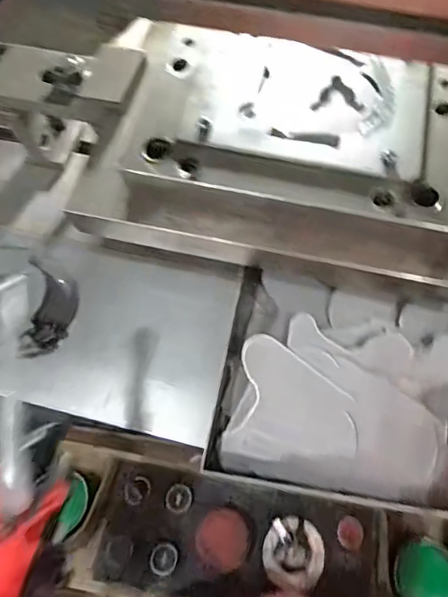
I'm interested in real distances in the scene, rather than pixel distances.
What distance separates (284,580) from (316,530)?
61mm

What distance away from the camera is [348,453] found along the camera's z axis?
1.730 ft

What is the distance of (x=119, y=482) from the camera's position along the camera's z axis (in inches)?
25.34

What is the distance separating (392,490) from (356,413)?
7.8 cm

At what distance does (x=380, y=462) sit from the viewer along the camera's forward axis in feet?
1.696

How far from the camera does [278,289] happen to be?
1.905 feet

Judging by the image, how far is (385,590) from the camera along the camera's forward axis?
1.909 ft

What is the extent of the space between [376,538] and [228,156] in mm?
466

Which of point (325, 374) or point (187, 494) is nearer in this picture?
point (325, 374)

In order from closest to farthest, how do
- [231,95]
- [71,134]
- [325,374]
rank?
[231,95]
[325,374]
[71,134]

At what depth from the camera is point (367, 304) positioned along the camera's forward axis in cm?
56.6

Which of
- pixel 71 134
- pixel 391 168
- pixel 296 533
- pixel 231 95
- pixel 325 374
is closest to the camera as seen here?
pixel 391 168

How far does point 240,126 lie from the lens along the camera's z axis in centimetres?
47.4

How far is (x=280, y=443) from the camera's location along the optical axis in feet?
1.796

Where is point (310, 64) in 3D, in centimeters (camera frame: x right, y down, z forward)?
(9.4, -25.4, 50.2)

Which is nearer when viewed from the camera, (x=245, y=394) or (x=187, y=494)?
(x=245, y=394)

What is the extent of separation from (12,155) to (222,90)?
38.5 cm

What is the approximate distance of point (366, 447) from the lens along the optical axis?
1.716 ft

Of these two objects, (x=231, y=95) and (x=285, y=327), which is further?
(x=285, y=327)

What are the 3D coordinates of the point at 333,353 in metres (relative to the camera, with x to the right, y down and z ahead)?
(0.122, 0.057, 0.546)

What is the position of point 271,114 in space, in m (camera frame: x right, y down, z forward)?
(0.048, -0.187, 0.480)

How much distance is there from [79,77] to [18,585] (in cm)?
48.2

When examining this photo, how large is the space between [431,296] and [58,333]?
0.438 meters
